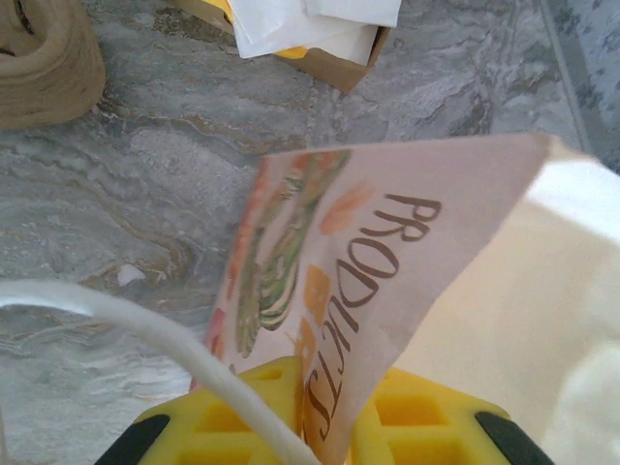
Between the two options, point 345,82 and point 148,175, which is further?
point 345,82

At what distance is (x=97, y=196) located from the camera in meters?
0.331

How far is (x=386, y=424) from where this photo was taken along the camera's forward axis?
70 millimetres

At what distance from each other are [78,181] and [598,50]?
2.238 ft

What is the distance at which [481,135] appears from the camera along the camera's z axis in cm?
46.3

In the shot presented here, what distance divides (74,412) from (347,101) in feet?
1.278

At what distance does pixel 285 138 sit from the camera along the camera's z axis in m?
0.386

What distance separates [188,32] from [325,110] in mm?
151

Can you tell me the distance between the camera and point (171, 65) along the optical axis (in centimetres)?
35.4

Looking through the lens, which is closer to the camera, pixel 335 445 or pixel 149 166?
pixel 335 445

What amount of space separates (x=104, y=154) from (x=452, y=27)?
16.36 inches

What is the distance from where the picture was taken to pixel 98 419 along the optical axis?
0.324m

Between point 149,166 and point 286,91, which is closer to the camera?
point 149,166

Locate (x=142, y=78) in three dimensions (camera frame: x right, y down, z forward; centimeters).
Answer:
(-15.8, -14.1, 34.6)

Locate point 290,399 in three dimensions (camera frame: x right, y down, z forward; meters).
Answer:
(-0.004, 0.030, 0.068)

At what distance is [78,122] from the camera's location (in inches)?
12.93

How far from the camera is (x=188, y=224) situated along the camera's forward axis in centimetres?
35.4
